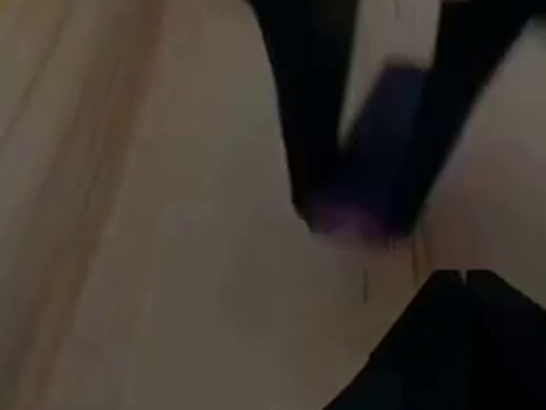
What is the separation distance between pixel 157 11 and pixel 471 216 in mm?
198

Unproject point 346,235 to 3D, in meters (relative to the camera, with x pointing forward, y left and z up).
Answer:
(0.193, -0.021, -0.009)

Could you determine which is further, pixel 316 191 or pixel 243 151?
pixel 243 151

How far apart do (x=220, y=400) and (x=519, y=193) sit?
126 mm

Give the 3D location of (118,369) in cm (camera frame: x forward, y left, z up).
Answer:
(21.4, 4.4, -4.8)

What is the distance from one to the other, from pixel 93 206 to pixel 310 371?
0.107m

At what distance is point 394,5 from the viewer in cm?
33.1

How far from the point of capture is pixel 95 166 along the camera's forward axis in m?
0.277

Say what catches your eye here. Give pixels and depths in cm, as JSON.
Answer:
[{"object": "purple block", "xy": [385, 145], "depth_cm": 18.7}]

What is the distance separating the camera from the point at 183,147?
10.95 inches

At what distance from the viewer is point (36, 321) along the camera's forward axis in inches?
9.08

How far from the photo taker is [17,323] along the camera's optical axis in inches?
9.10

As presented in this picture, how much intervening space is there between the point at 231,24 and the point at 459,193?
5.95 inches

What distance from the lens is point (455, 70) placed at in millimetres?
161

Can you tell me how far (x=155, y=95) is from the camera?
0.992 ft

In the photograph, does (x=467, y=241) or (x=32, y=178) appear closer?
(x=467, y=241)

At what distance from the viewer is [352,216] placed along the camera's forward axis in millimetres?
186

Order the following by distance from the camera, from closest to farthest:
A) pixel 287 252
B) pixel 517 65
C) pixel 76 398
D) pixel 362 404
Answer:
pixel 362 404 → pixel 76 398 → pixel 287 252 → pixel 517 65
